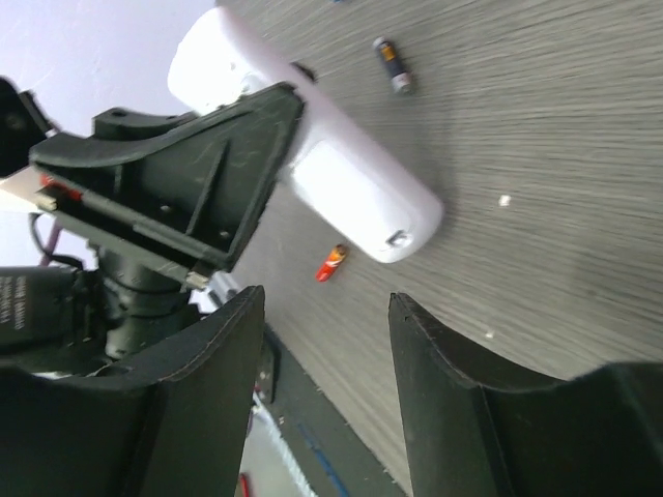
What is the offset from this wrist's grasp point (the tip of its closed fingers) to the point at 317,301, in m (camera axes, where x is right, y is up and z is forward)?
(-0.011, -0.028, 0.198)

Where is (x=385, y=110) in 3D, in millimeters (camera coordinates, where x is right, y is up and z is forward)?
(32, 84, 247)

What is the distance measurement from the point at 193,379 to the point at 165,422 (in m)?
0.012

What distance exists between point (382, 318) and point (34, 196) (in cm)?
20.1

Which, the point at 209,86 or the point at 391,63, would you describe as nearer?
the point at 209,86

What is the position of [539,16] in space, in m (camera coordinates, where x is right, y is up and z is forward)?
(0.080, 0.091, 0.157)

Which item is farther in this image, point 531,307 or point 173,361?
point 531,307

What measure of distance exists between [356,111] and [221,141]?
13.1 centimetres

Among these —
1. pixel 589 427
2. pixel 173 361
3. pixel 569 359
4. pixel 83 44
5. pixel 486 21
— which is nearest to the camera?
pixel 589 427

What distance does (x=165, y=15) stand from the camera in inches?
24.91

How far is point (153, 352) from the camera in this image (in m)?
0.086

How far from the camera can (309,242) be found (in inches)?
14.03

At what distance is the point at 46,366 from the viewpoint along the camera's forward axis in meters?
0.237

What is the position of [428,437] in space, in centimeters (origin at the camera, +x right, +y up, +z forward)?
(2.1, -4.2, 8.9)

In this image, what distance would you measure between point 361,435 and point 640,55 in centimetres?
27.1

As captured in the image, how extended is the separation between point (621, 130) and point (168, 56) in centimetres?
68.6

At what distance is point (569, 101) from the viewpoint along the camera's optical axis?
0.486 ft

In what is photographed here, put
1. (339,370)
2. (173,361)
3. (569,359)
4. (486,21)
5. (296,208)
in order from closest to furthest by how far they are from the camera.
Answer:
(173,361)
(569,359)
(486,21)
(339,370)
(296,208)

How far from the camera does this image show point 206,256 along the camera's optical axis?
190mm

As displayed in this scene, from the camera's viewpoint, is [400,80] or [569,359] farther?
[400,80]

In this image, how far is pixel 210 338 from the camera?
94mm

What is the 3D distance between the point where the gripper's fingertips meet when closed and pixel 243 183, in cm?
6.9

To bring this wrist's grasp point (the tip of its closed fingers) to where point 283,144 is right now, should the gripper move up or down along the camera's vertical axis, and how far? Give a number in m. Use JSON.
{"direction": "up", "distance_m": 0.062}

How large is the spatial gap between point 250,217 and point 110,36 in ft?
1.984

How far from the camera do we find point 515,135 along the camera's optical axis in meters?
0.169

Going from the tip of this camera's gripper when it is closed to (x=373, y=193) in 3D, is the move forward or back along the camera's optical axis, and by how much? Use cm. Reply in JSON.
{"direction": "forward", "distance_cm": 3.8}

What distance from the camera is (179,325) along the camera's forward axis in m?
0.260
